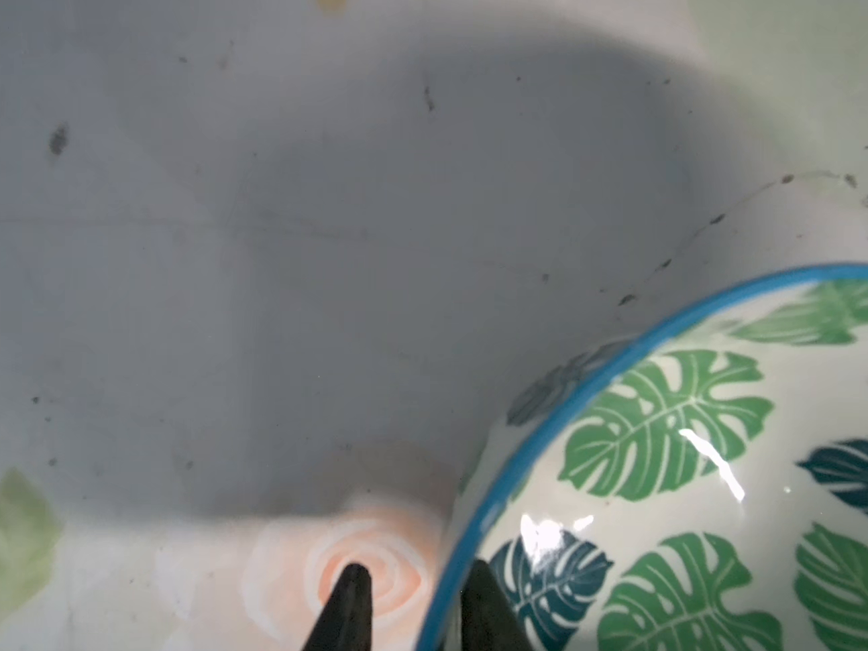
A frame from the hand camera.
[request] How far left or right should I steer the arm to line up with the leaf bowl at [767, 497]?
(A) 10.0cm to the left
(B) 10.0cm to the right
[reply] (B) 10.0cm to the right
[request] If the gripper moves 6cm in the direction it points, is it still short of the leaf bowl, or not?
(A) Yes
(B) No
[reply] (B) No
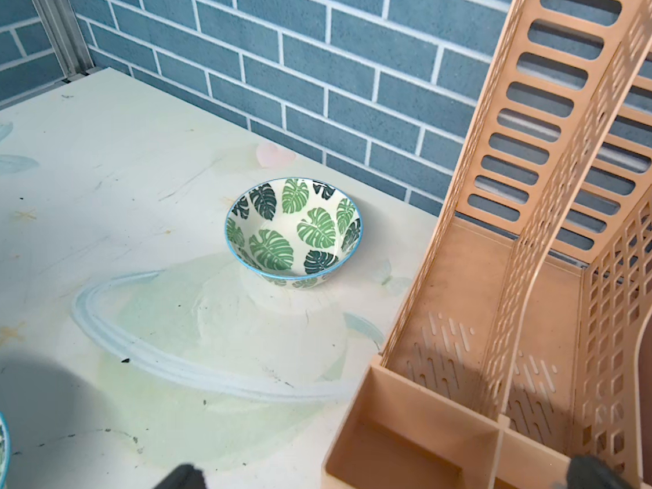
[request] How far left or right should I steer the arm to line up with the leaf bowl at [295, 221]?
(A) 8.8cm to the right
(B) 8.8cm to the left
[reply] (B) 8.8cm to the left
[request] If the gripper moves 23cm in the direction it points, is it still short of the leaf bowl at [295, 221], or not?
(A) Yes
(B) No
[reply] (A) Yes
